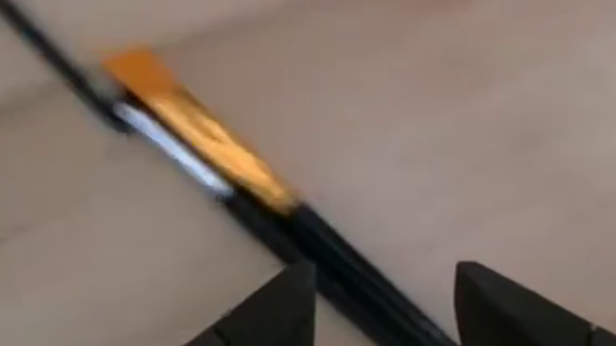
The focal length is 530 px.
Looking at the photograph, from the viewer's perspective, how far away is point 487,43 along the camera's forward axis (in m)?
0.153

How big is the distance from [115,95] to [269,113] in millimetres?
38

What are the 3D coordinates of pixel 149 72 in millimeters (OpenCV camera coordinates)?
(-40, -25, 138)

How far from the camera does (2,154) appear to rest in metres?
0.130

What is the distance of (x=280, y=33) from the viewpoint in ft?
0.475

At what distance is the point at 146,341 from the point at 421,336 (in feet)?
0.226

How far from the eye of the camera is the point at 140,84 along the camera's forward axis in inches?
5.39

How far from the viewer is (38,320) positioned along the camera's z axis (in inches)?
4.93

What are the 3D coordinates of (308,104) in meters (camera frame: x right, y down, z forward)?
(0.000, -0.018, 0.143)

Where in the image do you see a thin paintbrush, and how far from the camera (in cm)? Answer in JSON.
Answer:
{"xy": [205, 151], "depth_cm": 13.5}

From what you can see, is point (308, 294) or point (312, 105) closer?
point (308, 294)

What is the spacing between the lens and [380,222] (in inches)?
5.52

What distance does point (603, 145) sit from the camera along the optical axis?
153mm

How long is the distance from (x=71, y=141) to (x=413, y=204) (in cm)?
8.8

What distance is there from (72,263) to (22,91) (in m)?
0.044

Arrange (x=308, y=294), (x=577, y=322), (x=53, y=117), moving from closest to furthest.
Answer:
(x=577, y=322) < (x=308, y=294) < (x=53, y=117)

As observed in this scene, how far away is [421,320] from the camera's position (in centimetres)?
13.7

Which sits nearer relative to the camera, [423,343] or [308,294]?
[308,294]
